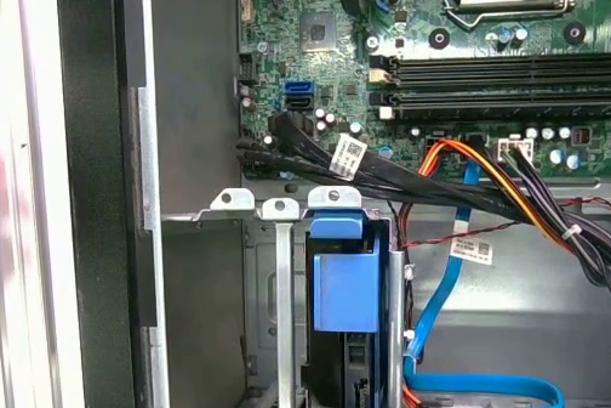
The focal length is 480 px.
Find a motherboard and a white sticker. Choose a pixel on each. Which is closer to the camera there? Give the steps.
Motherboard: at (544, 61), depth ≈ 26.9 cm
White sticker: at (350, 149), depth ≈ 22.1 cm
Depths: 22.1 < 26.9
Closer to the camera: white sticker
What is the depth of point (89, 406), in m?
0.158
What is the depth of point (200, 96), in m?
0.238
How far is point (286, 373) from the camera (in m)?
0.170
